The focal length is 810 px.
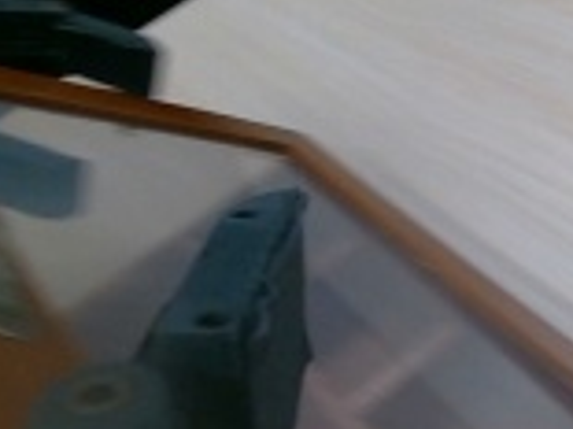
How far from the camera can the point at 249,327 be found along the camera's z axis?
74mm

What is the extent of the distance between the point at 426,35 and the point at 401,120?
0.079 metres

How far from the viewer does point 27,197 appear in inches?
9.25

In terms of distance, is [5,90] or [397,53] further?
[397,53]

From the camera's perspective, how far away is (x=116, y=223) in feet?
0.811

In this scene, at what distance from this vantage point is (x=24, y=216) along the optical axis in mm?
226

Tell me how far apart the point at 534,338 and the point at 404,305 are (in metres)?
0.051

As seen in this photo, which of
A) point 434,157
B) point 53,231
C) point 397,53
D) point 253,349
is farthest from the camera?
point 397,53

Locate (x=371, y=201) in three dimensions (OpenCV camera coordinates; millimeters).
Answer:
(37, -6, 344)

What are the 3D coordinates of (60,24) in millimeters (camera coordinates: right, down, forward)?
(-85, -74, 323)

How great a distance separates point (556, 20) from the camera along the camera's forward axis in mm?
470

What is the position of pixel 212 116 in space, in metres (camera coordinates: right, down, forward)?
(-0.031, -0.043, 0.360)

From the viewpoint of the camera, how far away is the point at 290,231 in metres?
0.093

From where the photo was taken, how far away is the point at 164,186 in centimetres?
28.6

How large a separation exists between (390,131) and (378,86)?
0.041 metres

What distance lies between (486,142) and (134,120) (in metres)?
0.194

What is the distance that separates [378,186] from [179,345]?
0.359 metres

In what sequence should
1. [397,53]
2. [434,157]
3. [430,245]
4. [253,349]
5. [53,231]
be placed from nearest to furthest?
1. [253,349]
2. [53,231]
3. [430,245]
4. [434,157]
5. [397,53]

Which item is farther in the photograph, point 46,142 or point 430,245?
point 430,245

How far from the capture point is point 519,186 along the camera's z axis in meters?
0.393

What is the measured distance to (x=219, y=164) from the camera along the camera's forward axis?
329 millimetres

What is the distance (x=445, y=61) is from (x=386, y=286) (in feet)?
0.709

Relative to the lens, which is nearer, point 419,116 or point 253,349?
point 253,349
